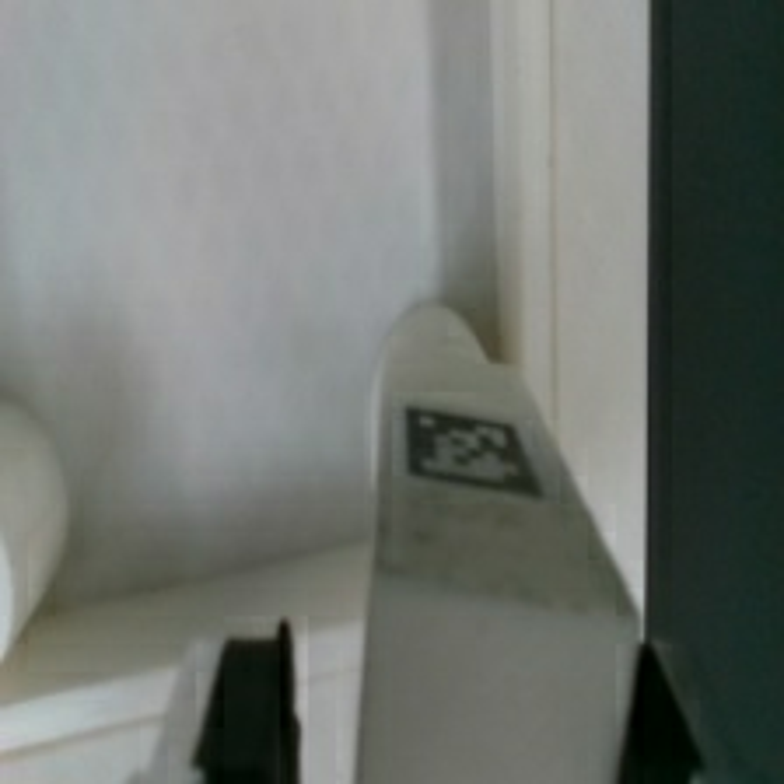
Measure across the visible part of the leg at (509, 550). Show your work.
True span ≈ 2.9 cm
Opposite edges: (376, 542), (610, 556)
Span in pixels = √((610 - 376)² + (556 - 542)²) = 234 px
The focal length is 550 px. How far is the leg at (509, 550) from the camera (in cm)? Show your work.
Distance from the camera = focal length · true span / span in pixels = 550 · 2.9 / 234 = 6.8 cm
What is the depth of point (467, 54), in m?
0.136
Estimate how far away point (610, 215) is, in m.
0.119
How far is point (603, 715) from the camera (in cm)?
6.1
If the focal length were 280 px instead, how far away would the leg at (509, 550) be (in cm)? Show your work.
Distance from the camera = focal length · true span / span in pixels = 280 · 2.9 / 234 = 3.5 cm
